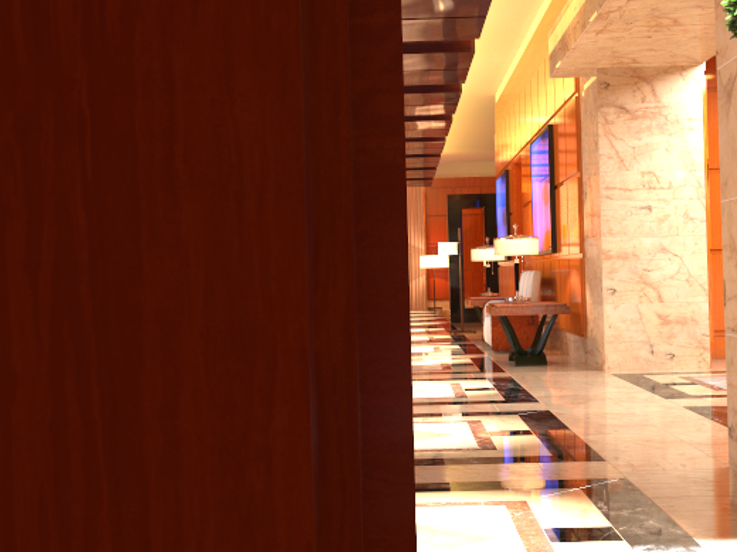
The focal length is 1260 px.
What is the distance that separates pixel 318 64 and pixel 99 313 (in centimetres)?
15

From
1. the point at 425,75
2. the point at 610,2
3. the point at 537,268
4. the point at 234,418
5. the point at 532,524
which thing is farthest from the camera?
the point at 537,268

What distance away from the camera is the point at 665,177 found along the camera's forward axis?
443 inches

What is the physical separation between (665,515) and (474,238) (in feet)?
103

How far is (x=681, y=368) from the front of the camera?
443 inches

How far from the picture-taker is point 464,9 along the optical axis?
36.7 ft

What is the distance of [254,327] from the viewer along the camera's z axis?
567mm

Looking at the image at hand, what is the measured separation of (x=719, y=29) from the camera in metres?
5.58

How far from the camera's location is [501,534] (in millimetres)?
4304

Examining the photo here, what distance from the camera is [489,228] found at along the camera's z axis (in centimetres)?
2431

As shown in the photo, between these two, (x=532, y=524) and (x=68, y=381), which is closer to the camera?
(x=68, y=381)

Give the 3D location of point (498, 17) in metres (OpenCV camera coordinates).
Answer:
(1.65, -3.29, 15.95)

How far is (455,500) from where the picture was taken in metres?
4.99

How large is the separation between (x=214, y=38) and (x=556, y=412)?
7.65 metres

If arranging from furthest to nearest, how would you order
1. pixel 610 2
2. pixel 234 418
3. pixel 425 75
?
pixel 425 75, pixel 610 2, pixel 234 418

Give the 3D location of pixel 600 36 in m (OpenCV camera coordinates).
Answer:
(1.81, -1.87, 9.76)

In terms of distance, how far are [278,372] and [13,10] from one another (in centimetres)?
20

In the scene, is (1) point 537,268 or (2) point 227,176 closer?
(2) point 227,176

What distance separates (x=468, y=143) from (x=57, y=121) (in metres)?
30.7

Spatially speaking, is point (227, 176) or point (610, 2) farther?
point (610, 2)

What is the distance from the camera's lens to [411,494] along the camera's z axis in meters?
0.60

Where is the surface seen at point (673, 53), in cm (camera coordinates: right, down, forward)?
(259, -189, 1060)

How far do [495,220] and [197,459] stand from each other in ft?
78.4
